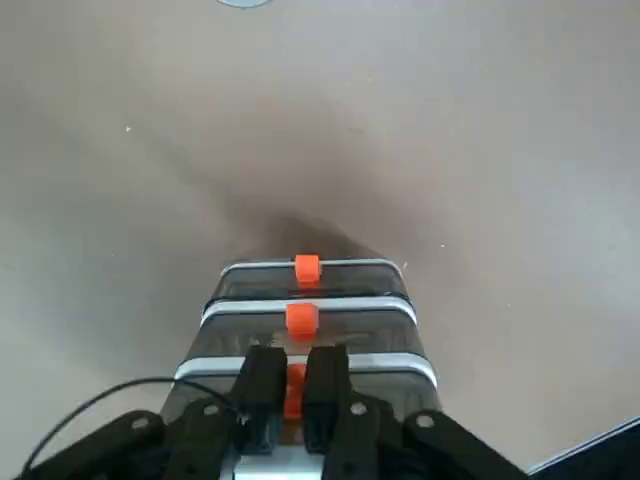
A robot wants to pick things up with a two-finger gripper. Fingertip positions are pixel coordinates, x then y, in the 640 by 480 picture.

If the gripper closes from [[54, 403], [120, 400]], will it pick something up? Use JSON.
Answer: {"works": false, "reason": "slips"}

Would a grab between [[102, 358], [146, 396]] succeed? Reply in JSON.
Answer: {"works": false, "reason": "slips"}

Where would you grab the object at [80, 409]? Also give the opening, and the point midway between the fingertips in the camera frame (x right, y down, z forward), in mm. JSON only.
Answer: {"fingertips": [[75, 391], [99, 410]], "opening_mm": 27, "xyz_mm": [-209, 139, 339]}

